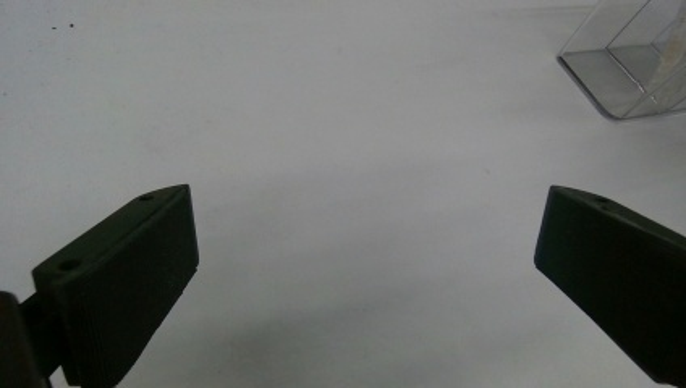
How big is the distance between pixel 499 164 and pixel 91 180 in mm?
184

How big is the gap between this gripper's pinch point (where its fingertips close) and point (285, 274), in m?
0.044

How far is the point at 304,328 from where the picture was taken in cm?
12.5

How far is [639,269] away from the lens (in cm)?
6.1

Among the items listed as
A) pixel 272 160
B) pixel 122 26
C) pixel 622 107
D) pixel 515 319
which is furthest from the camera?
pixel 622 107

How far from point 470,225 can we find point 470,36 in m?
0.140

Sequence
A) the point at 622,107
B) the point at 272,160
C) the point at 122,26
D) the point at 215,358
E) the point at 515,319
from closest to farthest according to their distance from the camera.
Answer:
the point at 215,358, the point at 515,319, the point at 272,160, the point at 122,26, the point at 622,107

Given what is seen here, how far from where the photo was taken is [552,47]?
234 mm

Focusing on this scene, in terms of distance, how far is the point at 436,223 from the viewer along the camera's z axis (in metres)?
0.154

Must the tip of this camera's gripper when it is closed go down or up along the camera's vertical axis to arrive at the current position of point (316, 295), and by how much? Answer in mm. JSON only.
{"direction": "down", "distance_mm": 30}

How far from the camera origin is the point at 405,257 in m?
0.144

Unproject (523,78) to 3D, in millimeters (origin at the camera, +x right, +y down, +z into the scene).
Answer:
(110, -71, 213)

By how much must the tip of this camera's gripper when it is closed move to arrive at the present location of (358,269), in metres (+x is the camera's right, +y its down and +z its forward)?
(-0.004, 0.022, 0.025)

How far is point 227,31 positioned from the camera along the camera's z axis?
0.197m

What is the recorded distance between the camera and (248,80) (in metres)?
0.181

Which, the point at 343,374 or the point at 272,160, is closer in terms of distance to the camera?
the point at 343,374

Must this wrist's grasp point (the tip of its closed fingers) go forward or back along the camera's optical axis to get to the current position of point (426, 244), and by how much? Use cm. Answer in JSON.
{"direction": "forward", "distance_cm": 3.5}

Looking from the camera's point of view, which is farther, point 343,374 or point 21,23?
point 21,23

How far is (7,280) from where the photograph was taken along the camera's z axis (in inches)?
4.68

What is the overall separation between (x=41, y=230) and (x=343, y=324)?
0.117 m

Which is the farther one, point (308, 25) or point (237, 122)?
point (308, 25)

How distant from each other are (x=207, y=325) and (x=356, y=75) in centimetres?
14.4

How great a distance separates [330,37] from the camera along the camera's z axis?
8.15 inches

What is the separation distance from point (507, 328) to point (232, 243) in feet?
0.366

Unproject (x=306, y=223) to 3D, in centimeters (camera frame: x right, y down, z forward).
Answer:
(-1.5, 1.2, 14.5)

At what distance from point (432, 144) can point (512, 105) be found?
62mm

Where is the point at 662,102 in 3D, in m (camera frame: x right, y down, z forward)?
(0.193, -0.055, 0.211)
